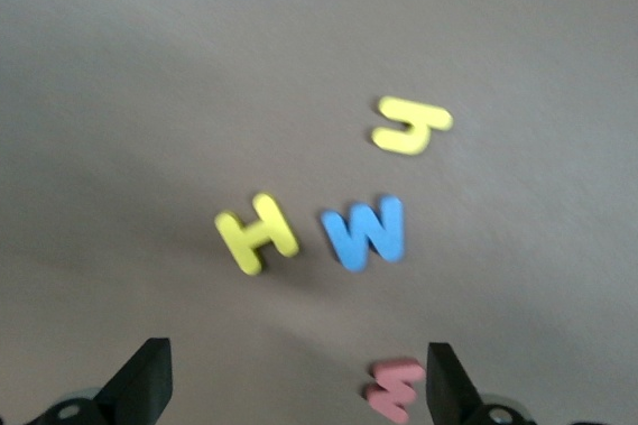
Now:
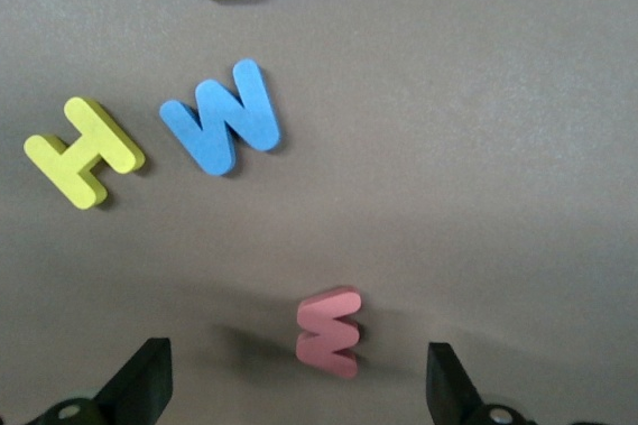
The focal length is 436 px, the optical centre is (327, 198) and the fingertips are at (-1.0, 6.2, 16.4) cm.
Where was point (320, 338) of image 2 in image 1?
[388, 393]
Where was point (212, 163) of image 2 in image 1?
[350, 260]
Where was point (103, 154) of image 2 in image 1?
[272, 237]
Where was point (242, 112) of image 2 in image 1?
[381, 232]
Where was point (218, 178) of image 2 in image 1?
[346, 269]
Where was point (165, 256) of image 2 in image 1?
[292, 316]
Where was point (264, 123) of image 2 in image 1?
[394, 243]
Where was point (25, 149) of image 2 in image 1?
[216, 224]
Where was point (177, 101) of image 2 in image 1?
[338, 214]
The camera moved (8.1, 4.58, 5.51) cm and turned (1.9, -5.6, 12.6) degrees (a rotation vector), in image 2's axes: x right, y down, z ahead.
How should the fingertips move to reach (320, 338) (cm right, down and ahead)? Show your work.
Match in image 1: (388, 393)
Lens distortion: small
Without the rotation = (388, 393) rotated by (-1.9, 5.6, -12.6) degrees = (478, 392)
Disparity in x = 478 - 320 = 158 px
Pixels from centre = 478 - 327 = 151 px
Depth = (focal length · move right - pixels from centre · move ahead) / disparity = (436 · 8.1 - 151 · 5.51) / 158 = (3531.6 - 832.01) / 158 = 2699.59 / 158 = 17.1 cm
Right of the camera = (x - centre x) · depth / focal length = (320 - 327) · 17.1 / 436 = -0.3 cm
Down from the camera = (y - centre y) · depth / focal length = (338 - 198) · 17.1 / 436 = 5.5 cm
Offset = (right, down, depth) - fingertips = (-0.3, 5.5, 17.1) - (-1.0, 6.2, 16.4) = (0.7, -0.7, 0.7) cm
Between the fingers? maybe
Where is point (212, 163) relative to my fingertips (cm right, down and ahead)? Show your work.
Match in image 1: (350, 260)
Lens distortion: small
Without the rotation = (350, 260) rotated by (-1.9, 5.6, -12.6) degrees = (408, 264)
Disparity in x = 408 - 212 = 196 px
Pixels from centre = 408 - 327 = 81 px
Depth = (focal length · move right - pixels from centre · move ahead) / disparity = (436 · 8.1 - 81 · 5.51) / 196 = (3531.6 - 446.31) / 196 = 3085.29 / 196 = 15.7 cm
Right of the camera = (x - centre x) · depth / focal length = (212 - 327) · 15.7 / 436 = -4.1 cm
Down from the camera = (y - centre y) · depth / focal length = (163 - 198) · 15.7 / 436 = -1.3 cm
Offset = (right, down, depth) - fingertips = (-4.1, -1.3, 15.7) - (-1.0, 6.2, 16.4) = (-3.1, -7.5, -0.7) cm
Between the fingers? no
